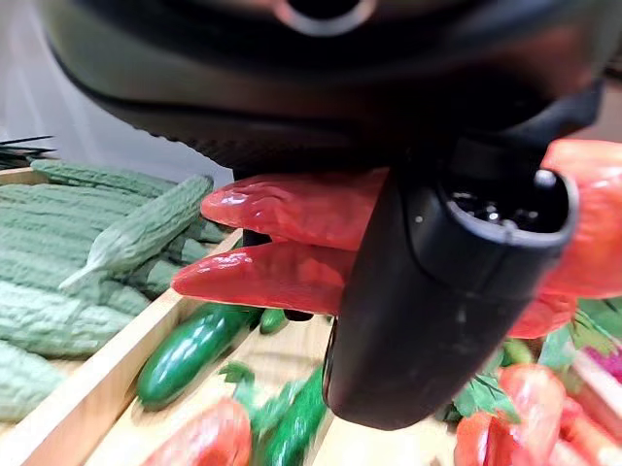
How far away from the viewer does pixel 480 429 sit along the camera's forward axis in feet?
0.60

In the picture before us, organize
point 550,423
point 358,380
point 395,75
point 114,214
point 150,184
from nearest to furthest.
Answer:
point 395,75
point 358,380
point 550,423
point 114,214
point 150,184

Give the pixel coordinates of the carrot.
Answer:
(583,243)

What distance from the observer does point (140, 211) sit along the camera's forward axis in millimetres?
310

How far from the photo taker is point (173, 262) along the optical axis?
318 mm

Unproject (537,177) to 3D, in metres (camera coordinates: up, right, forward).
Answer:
(0.011, 0.036, 0.050)

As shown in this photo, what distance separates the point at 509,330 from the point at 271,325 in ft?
0.82

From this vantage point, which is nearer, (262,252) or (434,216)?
(434,216)

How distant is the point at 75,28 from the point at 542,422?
25.7 centimetres

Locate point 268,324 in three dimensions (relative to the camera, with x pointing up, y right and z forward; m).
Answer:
(-0.079, -0.053, 0.280)

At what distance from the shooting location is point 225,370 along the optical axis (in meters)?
0.22

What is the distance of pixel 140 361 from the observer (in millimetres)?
196

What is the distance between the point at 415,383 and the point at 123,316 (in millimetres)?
237

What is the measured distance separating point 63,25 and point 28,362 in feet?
0.75

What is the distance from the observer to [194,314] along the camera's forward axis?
24.8 cm

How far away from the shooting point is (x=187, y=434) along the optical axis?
0.16 metres

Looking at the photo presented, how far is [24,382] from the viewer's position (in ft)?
0.55

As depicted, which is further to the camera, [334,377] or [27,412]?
[27,412]
